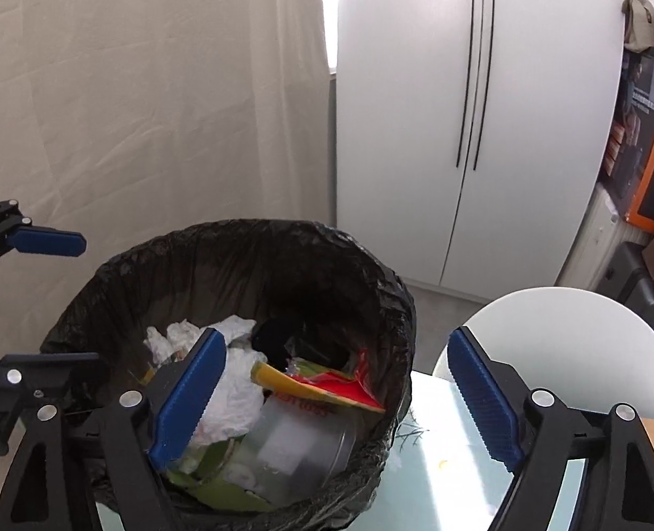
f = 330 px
Depth of the surface at <501, 51> from the viewer? Answer: 74 cm
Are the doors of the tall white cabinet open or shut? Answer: The doors of the tall white cabinet are shut.
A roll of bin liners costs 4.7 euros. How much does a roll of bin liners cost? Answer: A roll of bin liners costs 4.7 euros.
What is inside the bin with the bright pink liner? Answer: The bin liner is black, not pink, and it holds mixed rubbish such as crumpled white tissue or plastic and a clear plastic container.
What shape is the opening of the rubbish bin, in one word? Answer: Round
Next: the spot near <573, 339> or the surface at <104, 395>, which is closer to the camera? Answer: the surface at <104, 395>
